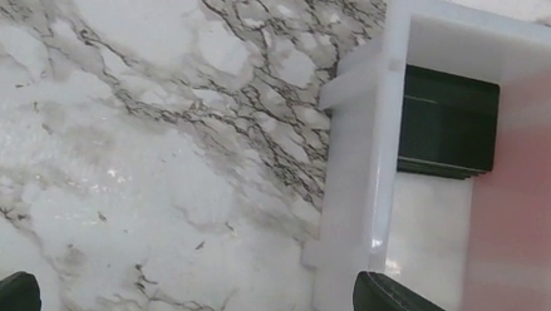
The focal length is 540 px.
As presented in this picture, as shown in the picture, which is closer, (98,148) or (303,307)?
(98,148)

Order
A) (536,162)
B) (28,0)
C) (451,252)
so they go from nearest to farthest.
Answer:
(28,0) < (536,162) < (451,252)

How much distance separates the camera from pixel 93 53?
29.0 centimetres

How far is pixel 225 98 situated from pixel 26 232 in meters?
0.130

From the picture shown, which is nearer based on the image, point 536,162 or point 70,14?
point 70,14

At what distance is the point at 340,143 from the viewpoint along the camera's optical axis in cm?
29.8

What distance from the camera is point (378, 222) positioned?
24.5 centimetres

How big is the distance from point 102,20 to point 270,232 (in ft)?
0.487

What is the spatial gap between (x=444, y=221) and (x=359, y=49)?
127 mm

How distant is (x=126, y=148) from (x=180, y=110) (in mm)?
36

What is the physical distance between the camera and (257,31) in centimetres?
32.2

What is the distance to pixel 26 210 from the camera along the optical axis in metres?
0.269

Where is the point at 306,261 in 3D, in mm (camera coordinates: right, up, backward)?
(18, -61, -310)

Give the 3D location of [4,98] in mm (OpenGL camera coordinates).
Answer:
(-140, 30, -273)

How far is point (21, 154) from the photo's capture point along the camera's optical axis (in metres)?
0.272

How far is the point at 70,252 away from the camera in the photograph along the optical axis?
10.78 inches

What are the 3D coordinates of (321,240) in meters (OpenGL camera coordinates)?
(0.025, -0.048, -0.304)

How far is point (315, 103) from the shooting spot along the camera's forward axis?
328 mm

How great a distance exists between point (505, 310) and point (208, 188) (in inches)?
7.04

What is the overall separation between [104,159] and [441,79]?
200 mm

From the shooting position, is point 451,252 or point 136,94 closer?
point 136,94

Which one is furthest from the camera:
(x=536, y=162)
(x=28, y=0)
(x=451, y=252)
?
(x=451, y=252)

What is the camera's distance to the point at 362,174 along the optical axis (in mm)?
257
